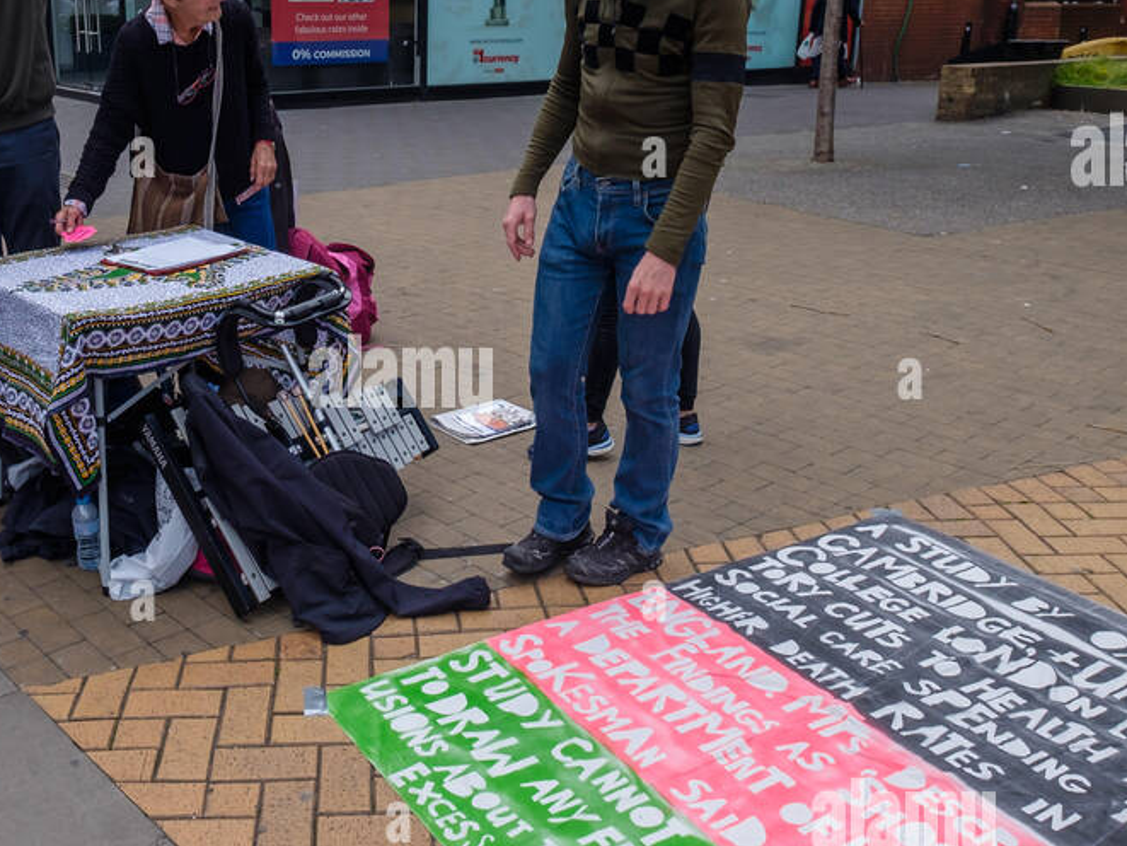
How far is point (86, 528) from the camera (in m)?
3.953
